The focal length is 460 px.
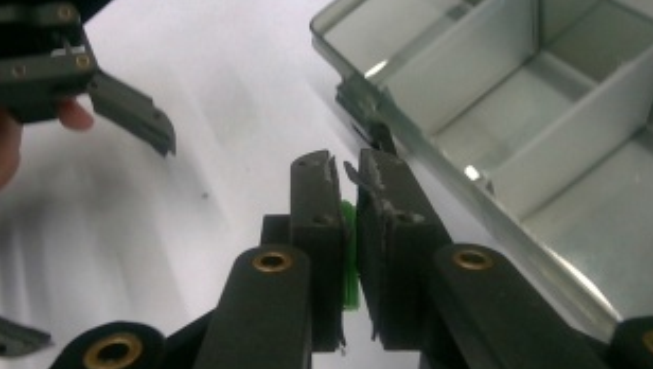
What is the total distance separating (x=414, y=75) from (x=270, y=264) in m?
0.100

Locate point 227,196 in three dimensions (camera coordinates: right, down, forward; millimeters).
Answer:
(-46, 6, 215)

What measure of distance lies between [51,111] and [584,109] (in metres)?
0.206

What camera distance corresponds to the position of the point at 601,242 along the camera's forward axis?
144 millimetres

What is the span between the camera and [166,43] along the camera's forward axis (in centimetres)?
29.3

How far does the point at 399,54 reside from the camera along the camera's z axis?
0.692ft

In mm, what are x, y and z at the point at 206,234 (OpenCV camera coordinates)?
(-55, 23, 210)

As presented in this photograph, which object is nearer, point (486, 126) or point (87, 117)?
point (486, 126)

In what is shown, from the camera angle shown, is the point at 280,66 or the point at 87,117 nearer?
the point at 87,117

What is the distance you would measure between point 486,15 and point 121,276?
0.194 m

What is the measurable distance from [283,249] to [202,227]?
0.475ft

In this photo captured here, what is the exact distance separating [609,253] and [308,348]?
0.119 m

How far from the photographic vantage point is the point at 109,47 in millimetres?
321

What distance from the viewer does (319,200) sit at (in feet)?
0.295

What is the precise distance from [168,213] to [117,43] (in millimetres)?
159

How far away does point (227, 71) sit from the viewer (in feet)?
0.841

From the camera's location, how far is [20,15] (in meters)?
0.175

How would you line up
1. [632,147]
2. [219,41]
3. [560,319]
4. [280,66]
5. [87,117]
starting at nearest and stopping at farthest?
1. [560,319]
2. [632,147]
3. [87,117]
4. [280,66]
5. [219,41]

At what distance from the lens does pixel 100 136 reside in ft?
0.918

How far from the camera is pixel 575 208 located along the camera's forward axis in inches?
5.95

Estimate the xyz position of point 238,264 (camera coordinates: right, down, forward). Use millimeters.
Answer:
(-14, 13, 73)

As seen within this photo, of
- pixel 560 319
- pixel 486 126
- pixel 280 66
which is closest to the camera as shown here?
pixel 560 319
